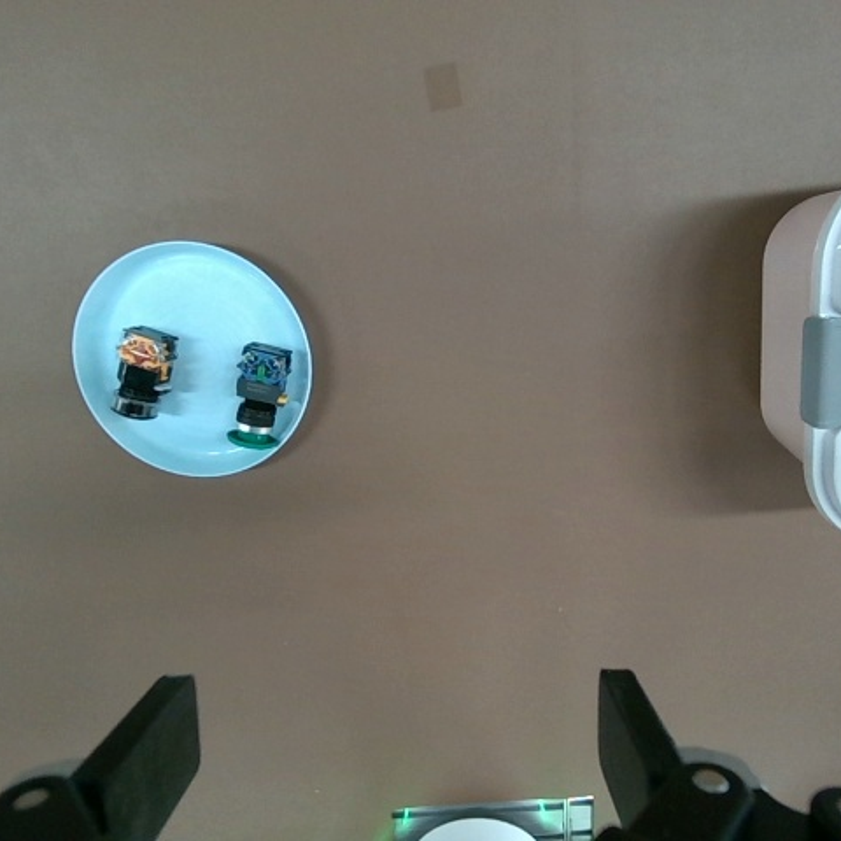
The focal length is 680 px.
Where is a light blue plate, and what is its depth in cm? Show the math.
Location: (200, 293)
Edges: (74, 359), (310, 359)
Span in pixels = 310 - 74 = 236 px
Actual span: about 18.3 cm
Distance = focal length * actual span / span in pixels = 680 * 18.3 / 236 = 52.7 cm
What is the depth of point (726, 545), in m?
0.578
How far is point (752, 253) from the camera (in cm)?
50.9
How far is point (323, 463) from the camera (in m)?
0.562
